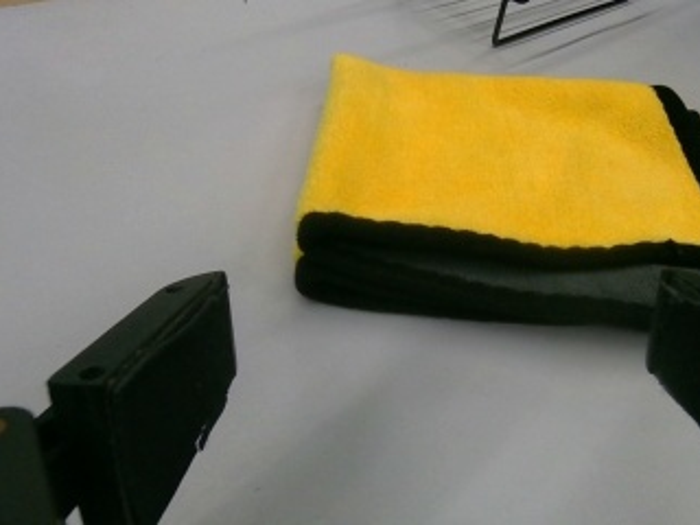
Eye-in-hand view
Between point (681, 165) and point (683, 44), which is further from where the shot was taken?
point (683, 44)
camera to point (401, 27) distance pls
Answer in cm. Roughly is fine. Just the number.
34
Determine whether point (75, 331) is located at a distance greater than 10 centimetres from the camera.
Yes.
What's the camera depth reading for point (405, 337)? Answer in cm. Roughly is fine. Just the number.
17
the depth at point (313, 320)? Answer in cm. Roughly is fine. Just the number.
18
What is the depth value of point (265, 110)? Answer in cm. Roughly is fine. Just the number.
26
